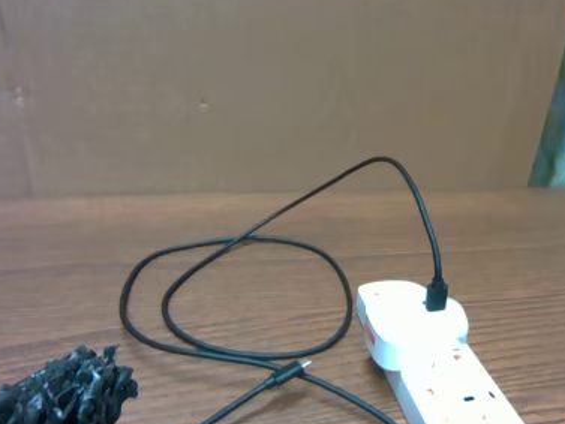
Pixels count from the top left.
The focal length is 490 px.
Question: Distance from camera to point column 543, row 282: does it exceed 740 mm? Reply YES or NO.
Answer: NO

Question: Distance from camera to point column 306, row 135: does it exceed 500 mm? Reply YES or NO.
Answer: YES

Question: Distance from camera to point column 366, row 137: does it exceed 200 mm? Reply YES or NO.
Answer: YES

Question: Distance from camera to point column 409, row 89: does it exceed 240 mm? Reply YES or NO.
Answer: YES

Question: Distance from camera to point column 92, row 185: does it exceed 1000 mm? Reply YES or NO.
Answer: NO

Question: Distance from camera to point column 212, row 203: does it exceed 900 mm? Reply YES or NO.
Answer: NO

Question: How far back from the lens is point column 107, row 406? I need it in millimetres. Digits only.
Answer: 98

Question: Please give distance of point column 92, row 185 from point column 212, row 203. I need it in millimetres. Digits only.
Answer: 141

